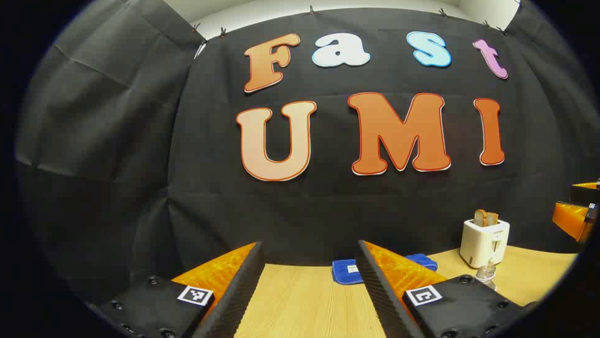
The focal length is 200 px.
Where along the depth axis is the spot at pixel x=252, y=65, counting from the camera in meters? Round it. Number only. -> 0.74
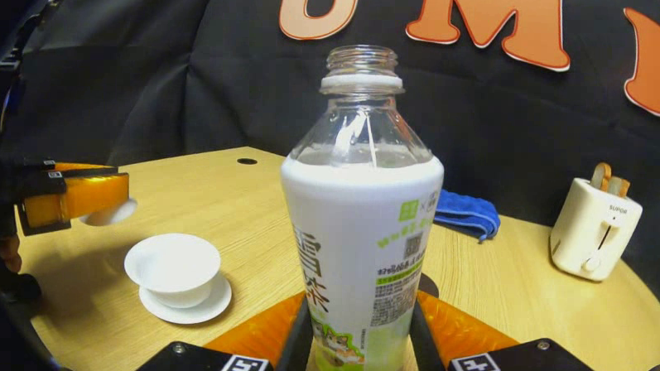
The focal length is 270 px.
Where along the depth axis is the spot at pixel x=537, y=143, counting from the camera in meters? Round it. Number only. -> 0.42
